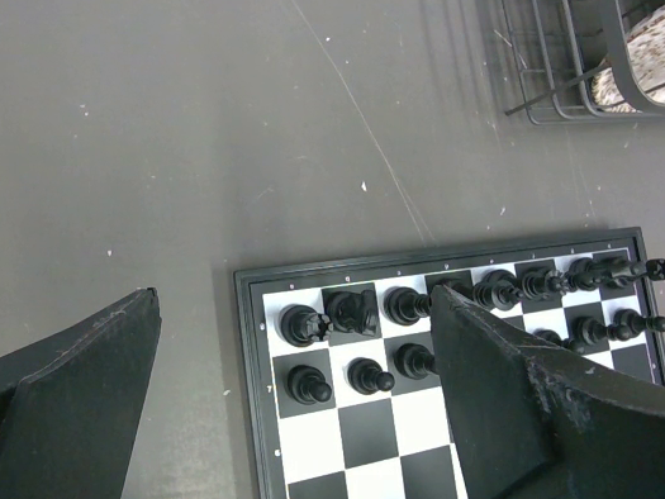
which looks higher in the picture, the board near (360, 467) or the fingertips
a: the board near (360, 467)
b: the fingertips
b
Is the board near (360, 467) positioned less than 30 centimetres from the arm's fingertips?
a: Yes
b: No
a
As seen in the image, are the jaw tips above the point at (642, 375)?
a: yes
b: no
a
